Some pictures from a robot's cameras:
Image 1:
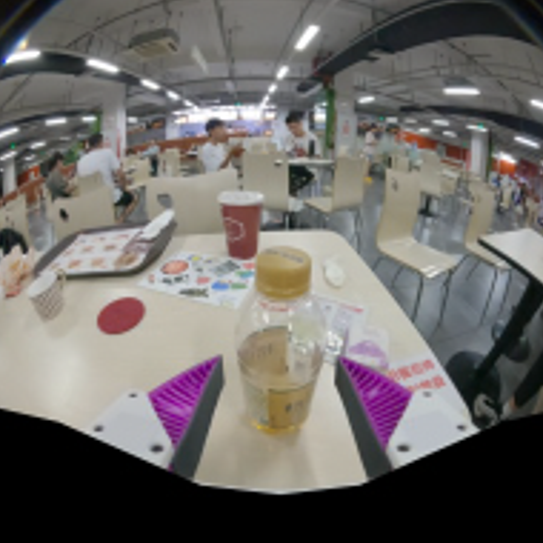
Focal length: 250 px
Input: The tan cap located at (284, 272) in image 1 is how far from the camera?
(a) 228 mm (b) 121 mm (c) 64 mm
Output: (b)
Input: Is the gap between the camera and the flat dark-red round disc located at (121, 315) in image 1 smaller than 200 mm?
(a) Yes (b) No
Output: (b)
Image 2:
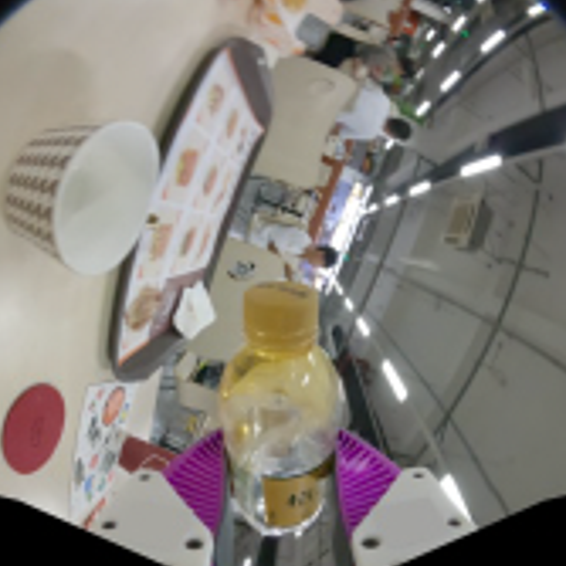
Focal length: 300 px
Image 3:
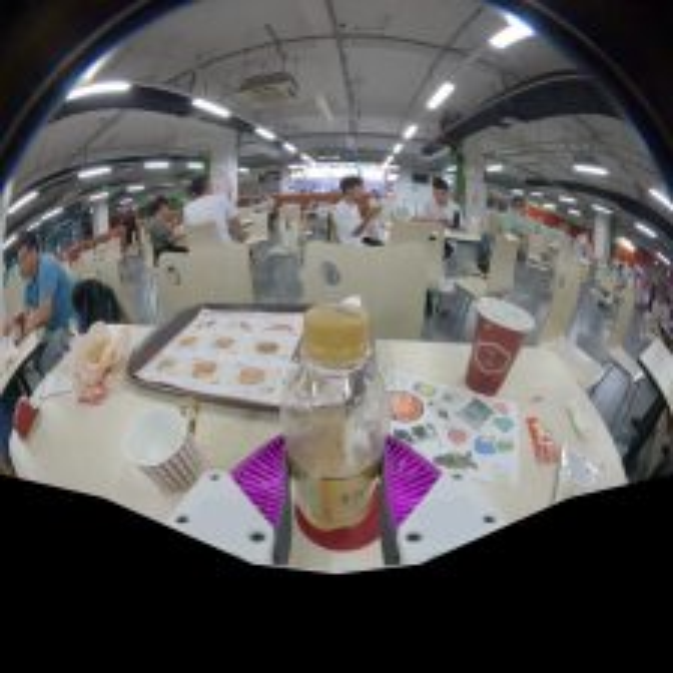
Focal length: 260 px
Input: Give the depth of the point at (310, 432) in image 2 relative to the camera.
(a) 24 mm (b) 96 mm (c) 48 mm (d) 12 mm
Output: (b)
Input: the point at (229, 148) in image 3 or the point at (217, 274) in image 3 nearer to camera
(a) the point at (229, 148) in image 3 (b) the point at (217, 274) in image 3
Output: (b)
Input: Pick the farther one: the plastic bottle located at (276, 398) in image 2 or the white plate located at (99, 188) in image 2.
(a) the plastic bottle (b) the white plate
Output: (b)
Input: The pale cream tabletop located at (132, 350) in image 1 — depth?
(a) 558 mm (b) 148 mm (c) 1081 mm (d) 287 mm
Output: (d)
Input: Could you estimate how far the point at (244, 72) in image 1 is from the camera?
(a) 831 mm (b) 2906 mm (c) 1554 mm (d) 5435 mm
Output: (d)
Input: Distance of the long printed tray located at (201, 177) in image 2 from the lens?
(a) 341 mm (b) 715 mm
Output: (a)
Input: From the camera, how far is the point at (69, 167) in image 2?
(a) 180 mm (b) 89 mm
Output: (b)
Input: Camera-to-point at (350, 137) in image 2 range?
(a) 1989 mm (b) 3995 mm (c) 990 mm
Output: (a)
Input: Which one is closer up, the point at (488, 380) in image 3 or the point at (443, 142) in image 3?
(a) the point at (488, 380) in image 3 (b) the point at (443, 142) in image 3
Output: (a)
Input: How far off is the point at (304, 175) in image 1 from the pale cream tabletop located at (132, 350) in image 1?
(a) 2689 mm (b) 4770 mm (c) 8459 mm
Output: (a)
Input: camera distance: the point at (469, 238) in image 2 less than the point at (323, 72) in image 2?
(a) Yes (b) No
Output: (b)
